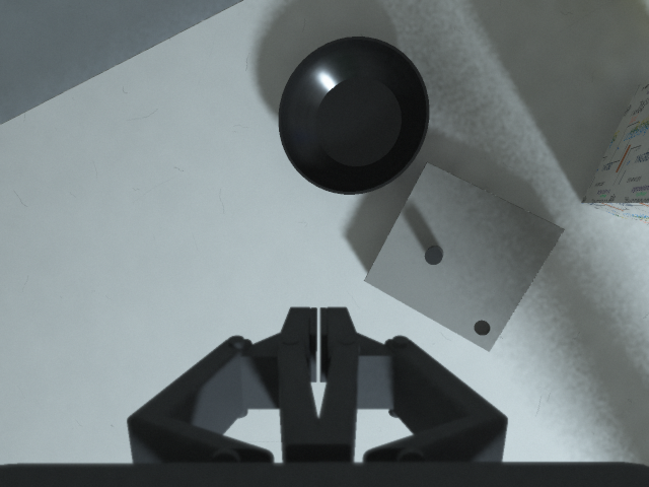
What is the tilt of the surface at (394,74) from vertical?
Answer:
44 degrees
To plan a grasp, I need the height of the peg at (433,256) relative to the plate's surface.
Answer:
0.019 m
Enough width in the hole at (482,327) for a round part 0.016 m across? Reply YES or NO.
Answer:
NO
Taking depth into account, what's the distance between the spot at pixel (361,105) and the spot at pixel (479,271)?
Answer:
0.155 m
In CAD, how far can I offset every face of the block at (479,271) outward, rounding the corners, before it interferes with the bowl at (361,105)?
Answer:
0.010 m
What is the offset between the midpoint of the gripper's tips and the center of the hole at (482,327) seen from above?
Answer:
0.076 m
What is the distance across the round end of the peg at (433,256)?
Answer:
0.012 m
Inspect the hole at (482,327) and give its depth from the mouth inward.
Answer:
0.009 m
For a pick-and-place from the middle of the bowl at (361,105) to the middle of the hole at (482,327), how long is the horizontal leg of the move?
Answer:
0.180 m
